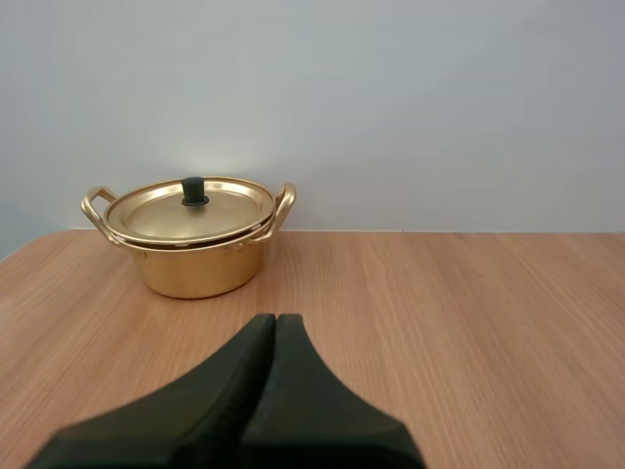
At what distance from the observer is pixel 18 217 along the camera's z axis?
497 mm

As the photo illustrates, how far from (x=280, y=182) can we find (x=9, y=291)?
31.0 centimetres

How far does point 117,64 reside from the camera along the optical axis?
1.346 feet

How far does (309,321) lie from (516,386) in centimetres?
17.4

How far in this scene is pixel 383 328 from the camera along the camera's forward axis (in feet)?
1.119

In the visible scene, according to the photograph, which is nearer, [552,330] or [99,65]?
[552,330]

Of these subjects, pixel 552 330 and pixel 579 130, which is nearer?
pixel 552 330

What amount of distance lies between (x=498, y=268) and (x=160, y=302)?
36.6 cm

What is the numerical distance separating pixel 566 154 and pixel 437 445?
39.8 centimetres

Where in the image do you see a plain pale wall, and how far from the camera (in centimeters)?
(410, 97), 43.1 centimeters

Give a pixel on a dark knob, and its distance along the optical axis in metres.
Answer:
(194, 191), 0.382 metres

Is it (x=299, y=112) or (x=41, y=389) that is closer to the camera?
(x=41, y=389)

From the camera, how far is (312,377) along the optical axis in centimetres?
7.6

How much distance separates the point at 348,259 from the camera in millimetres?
445

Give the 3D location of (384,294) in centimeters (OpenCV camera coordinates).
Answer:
(6.6, 6.2, 38.7)

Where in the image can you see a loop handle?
(96, 205)

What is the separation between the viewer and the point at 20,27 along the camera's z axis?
0.392 metres

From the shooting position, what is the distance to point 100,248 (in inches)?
18.12

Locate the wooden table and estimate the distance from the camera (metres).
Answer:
[460, 331], 0.339 metres

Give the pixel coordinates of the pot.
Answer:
(195, 265)

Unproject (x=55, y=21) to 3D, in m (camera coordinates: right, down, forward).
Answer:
(-0.273, -0.220, 0.389)

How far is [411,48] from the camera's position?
1.332ft
